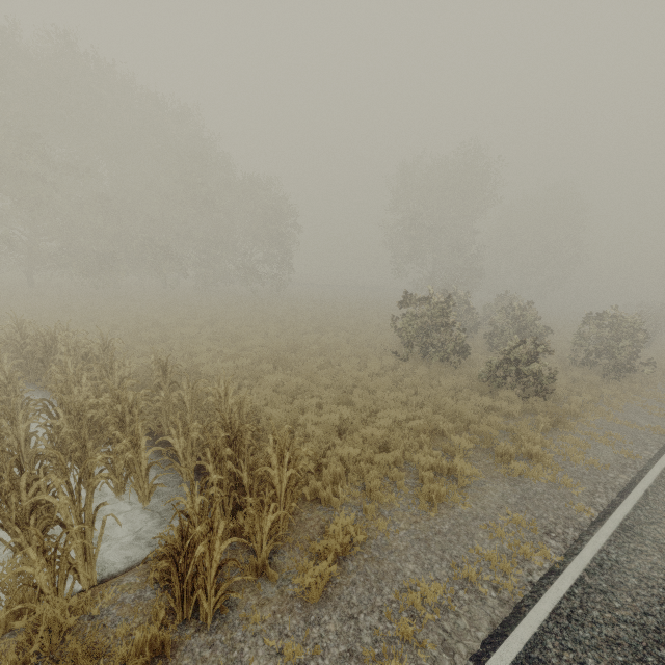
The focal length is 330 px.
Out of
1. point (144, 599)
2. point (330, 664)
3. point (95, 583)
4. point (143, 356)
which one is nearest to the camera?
point (330, 664)

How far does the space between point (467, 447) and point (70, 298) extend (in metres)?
26.3

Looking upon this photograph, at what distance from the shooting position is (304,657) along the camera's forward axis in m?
3.96

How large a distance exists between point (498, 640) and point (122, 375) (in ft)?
34.0

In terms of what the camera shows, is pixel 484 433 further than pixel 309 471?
Yes

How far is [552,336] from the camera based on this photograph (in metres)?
27.6

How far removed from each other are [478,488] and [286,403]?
5.58 m

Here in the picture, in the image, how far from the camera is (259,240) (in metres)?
32.1

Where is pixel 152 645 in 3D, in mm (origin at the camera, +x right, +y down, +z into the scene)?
(-2061, 3581, 3801)

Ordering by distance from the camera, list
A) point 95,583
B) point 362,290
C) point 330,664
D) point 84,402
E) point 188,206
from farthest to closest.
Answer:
point 362,290 → point 188,206 → point 84,402 → point 95,583 → point 330,664

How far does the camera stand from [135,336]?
1559 centimetres

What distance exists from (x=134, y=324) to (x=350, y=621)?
1682 cm

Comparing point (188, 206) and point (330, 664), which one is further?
point (188, 206)

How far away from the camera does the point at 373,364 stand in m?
14.3

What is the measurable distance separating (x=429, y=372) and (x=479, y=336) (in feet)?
39.2

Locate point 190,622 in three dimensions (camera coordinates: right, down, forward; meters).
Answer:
(-1.79, 3.67, 4.20)

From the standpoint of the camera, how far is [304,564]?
5.02 m

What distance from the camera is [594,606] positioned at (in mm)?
4742

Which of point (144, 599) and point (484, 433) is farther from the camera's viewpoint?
point (484, 433)

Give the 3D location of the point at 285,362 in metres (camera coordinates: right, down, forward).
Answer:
(-1.96, 1.23, 13.80)

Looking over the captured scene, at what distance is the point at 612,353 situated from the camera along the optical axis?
16438 millimetres

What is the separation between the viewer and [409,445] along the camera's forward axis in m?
9.07

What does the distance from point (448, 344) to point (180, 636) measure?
13597 millimetres
